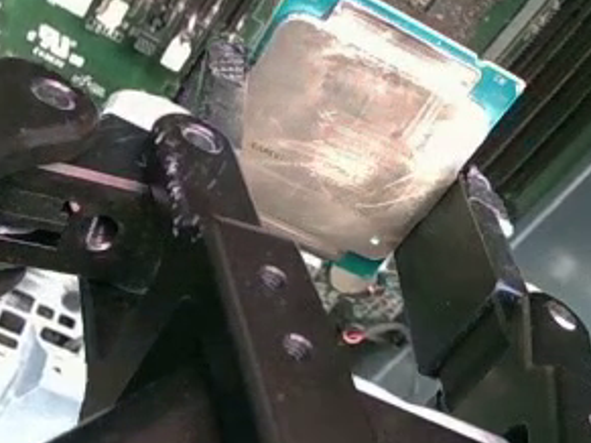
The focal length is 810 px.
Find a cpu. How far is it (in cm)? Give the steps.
Position in the image: (340, 120)
Opposite edges: (247, 74), (446, 188)
Apparent span = sqrt((446 - 247)^2 + (188 - 74)^2) = 229 px
Real span: about 4.2 cm
Depth = focal length * real span / apparent span = 810 * 4.2 / 229 = 14.9 cm
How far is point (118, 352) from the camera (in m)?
0.101
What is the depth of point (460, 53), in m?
0.139
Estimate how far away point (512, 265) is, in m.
0.132
